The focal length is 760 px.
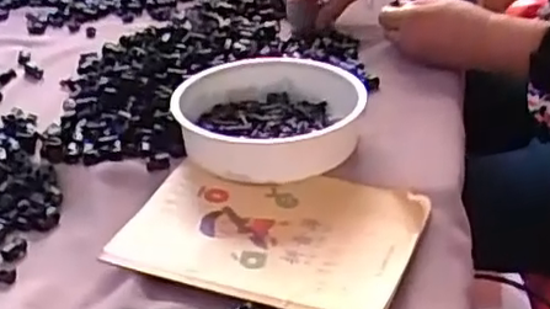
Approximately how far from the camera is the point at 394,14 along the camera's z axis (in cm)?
77.7

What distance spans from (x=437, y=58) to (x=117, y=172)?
0.34 meters

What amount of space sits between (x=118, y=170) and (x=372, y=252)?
23.0 cm

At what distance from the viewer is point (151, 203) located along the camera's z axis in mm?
598

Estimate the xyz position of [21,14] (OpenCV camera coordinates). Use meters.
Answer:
(-0.328, -0.181, 0.983)

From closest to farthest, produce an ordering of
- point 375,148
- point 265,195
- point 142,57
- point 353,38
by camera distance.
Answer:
point 265,195
point 375,148
point 142,57
point 353,38

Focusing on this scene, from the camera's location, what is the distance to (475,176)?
81.4 centimetres

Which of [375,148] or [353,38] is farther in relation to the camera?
[353,38]

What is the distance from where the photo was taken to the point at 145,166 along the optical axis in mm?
645

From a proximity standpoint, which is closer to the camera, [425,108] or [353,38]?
[425,108]

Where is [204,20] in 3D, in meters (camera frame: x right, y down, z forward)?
(-0.078, -0.150, 0.846)

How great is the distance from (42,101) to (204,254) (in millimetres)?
294

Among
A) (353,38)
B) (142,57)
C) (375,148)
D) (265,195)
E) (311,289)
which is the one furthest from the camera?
(353,38)

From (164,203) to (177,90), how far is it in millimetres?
118

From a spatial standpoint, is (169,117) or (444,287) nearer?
(444,287)

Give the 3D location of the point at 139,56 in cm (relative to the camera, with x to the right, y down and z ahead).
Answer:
(-13.4, -9.8, 75.6)

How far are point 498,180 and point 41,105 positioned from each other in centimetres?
48.0

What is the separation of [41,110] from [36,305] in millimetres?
259

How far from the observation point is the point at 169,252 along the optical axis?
0.55 meters

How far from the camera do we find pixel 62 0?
0.99 meters

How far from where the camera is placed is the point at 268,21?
899 mm

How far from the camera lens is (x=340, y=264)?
0.54m

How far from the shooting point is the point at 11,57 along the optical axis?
33.79 inches
